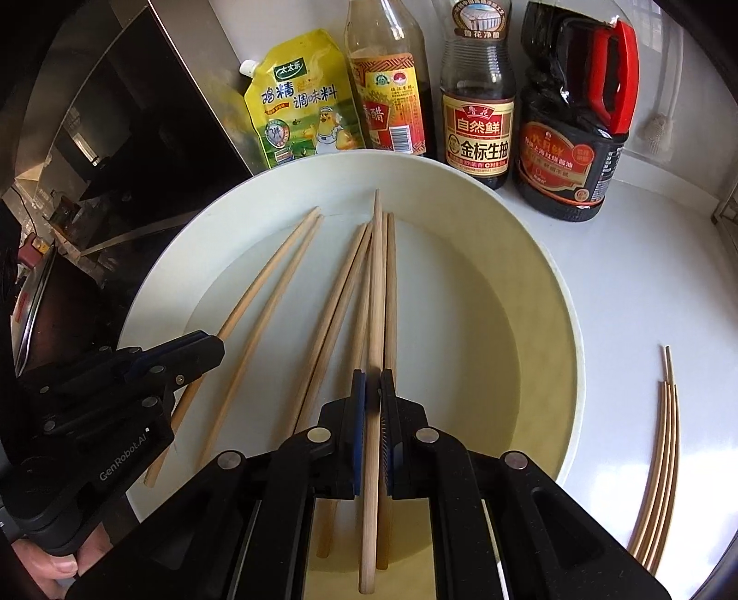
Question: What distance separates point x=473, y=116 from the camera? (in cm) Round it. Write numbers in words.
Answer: Seventeen centimetres.

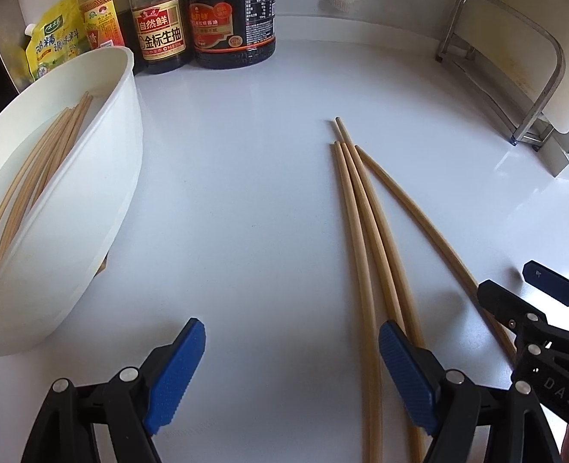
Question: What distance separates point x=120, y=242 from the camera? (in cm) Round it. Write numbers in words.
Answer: Fifteen centimetres.

